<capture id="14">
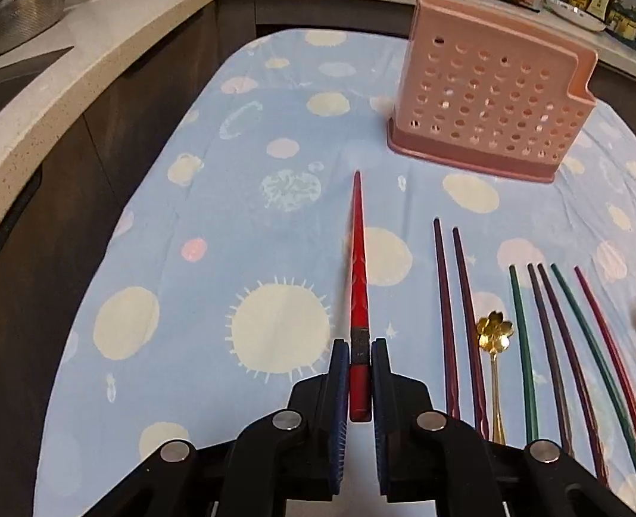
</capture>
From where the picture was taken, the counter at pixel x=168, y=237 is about 10 in away.
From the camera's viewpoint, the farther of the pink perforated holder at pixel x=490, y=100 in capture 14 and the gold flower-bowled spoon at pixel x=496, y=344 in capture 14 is the pink perforated holder.
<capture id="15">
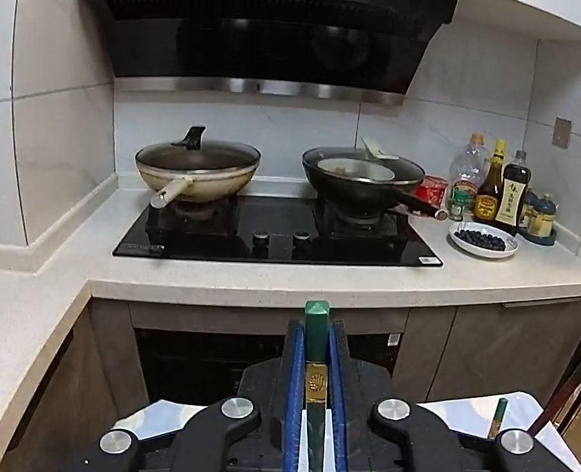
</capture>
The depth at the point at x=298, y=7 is 34 in.
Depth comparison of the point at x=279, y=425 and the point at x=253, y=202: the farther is the point at x=253, y=202.
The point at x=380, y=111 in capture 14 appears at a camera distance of 15 in.
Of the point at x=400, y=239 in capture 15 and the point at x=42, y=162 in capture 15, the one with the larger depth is the point at x=400, y=239 in capture 15.
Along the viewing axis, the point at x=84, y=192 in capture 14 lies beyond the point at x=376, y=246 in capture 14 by 5 in.
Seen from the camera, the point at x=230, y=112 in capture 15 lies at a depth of 47 in.
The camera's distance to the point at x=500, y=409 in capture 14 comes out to 8 in.
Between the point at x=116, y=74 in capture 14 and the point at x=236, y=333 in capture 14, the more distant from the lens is the point at x=116, y=74 in capture 14.
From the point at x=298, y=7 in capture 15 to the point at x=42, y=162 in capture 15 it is 28 in.
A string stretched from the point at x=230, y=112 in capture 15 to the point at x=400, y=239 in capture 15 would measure 25 in.
